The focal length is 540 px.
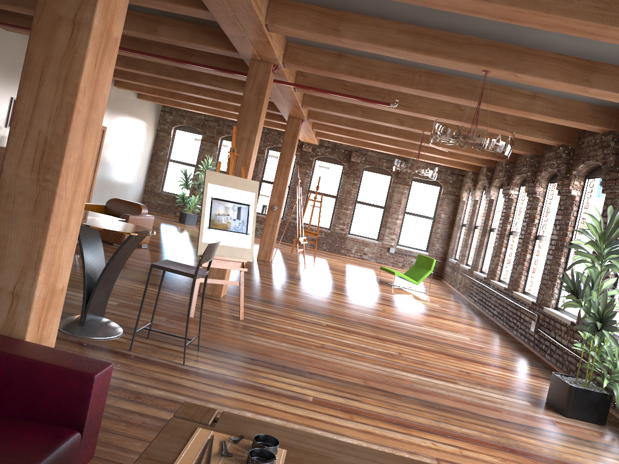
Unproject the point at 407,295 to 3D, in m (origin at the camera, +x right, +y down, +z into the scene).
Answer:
(2.00, 1.80, 10.96)

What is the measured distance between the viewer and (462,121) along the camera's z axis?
16.5ft

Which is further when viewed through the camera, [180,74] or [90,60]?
[180,74]

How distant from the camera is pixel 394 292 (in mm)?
10985

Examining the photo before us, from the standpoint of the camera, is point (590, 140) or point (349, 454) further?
point (590, 140)

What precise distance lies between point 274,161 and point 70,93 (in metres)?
13.9

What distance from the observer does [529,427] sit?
458 cm

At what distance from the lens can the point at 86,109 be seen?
2.56 m

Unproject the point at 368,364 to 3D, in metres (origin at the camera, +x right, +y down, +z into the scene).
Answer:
(0.59, 1.58, 5.39)

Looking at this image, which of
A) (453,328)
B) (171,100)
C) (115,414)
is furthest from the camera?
(171,100)

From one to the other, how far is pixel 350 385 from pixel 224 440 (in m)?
2.79

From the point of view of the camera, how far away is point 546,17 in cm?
380

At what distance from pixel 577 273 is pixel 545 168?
13.6 feet

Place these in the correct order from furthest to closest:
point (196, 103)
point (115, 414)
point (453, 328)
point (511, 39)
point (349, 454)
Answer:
point (196, 103), point (453, 328), point (511, 39), point (115, 414), point (349, 454)

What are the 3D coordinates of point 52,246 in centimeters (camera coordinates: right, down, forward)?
(-122, 19, 253)

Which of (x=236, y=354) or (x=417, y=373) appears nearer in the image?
(x=236, y=354)

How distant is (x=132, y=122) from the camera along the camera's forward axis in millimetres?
14508

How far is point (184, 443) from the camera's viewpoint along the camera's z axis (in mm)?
1920

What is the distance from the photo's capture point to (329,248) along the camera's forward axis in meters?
16.0

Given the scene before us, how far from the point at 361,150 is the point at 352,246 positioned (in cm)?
287

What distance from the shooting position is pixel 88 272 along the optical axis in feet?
14.6

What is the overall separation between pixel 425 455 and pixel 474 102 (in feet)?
14.8

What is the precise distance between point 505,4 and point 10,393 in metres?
3.75
